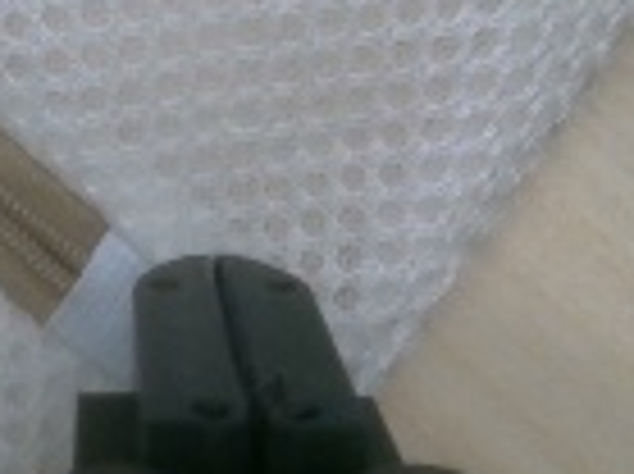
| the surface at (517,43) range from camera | 4 inches |
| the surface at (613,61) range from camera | 5 inches |
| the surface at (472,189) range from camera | 4 inches |
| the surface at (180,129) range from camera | 4 inches |
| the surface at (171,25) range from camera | 4 inches |
